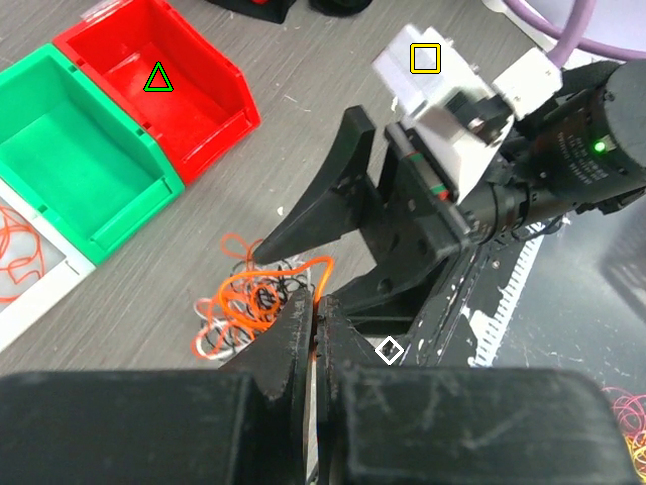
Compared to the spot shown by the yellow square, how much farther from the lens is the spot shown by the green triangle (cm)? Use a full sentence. Along the depth axis, the spot shown by the green triangle lies beyond the spot shown by the yellow square by 34.5 cm.
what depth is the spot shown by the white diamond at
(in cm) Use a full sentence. The camera depth at the spot shown by the white diamond is 52.5 cm.
